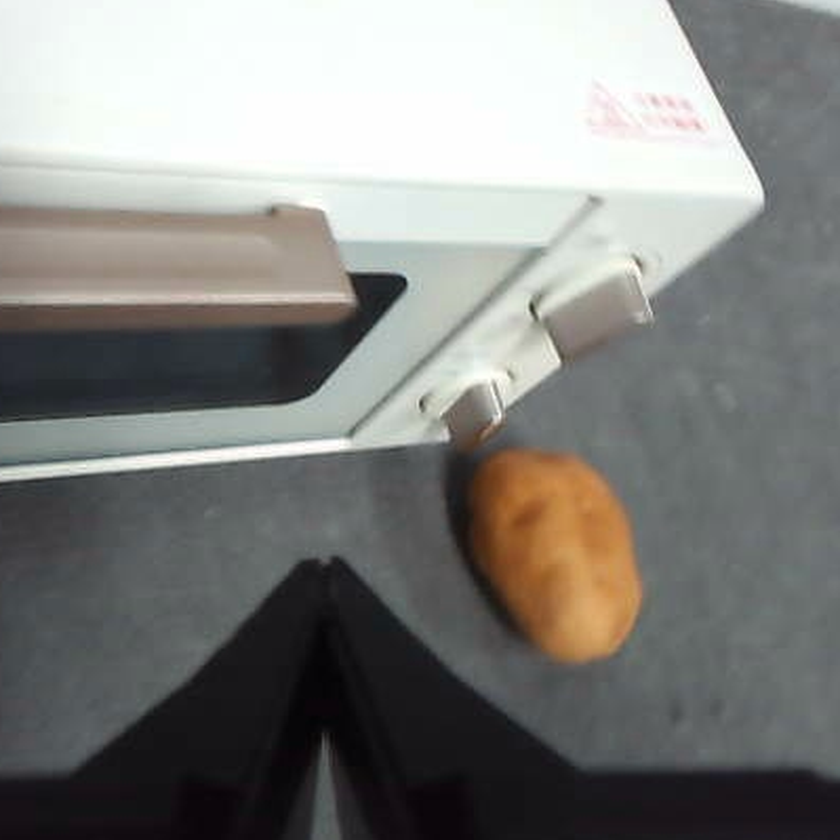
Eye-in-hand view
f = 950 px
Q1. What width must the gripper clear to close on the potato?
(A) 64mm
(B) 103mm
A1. A

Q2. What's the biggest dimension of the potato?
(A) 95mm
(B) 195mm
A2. A

